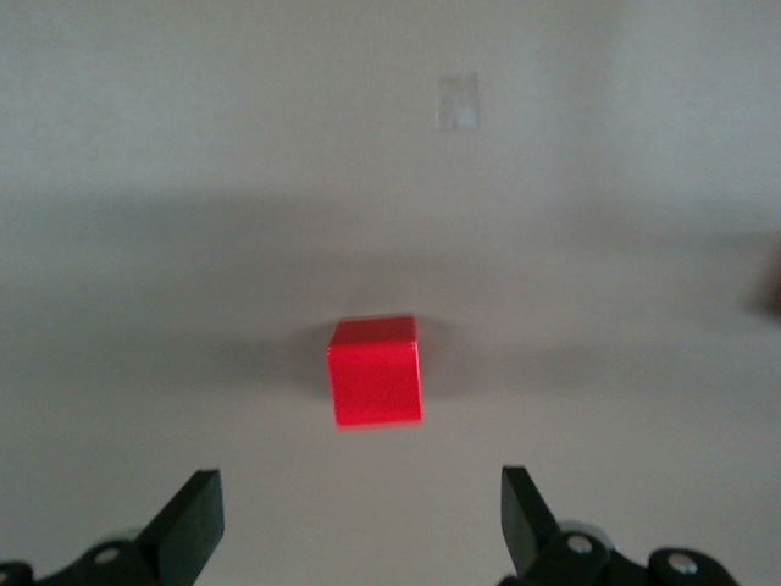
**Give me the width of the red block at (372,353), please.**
4.8 cm.

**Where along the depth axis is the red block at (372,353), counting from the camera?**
25.3 cm.

